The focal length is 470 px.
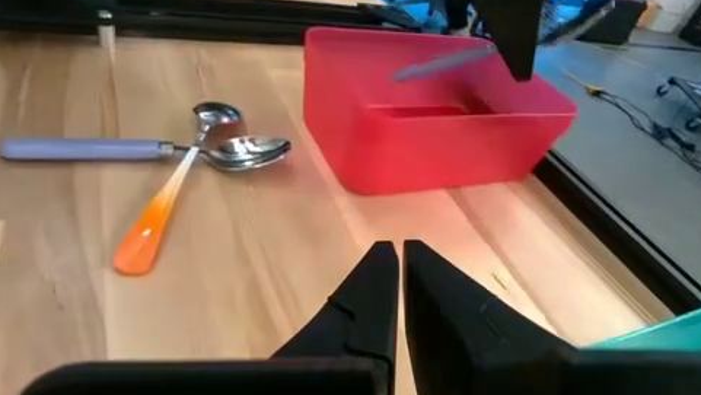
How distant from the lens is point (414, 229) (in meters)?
0.30

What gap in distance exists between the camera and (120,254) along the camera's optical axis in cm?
23.5

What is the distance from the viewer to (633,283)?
314 millimetres

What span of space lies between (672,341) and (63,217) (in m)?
0.30

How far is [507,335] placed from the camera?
63mm

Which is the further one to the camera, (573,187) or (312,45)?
(573,187)

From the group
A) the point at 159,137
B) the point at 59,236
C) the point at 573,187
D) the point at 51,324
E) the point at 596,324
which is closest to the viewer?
the point at 51,324

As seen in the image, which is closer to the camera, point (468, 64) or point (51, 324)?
point (51, 324)

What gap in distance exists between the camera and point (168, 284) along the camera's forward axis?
0.758 ft

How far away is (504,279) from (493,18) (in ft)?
0.56

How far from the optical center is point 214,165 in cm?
30.3

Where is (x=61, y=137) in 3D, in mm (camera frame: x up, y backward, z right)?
(37, -291, -178)

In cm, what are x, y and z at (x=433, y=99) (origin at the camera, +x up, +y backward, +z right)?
(9.1, -43.4, 7.7)

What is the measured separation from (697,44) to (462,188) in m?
5.68

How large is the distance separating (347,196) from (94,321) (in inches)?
6.42

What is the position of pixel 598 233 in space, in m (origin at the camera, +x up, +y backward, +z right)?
(-0.026, -0.343, 0.181)

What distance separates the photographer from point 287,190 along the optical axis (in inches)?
11.99

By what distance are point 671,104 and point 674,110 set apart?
90 millimetres

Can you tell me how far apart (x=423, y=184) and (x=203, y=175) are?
0.486 feet

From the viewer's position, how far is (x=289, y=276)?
0.25m

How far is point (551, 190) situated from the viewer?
1.232 ft

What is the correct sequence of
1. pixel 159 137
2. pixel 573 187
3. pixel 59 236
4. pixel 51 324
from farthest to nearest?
pixel 573 187 → pixel 159 137 → pixel 59 236 → pixel 51 324
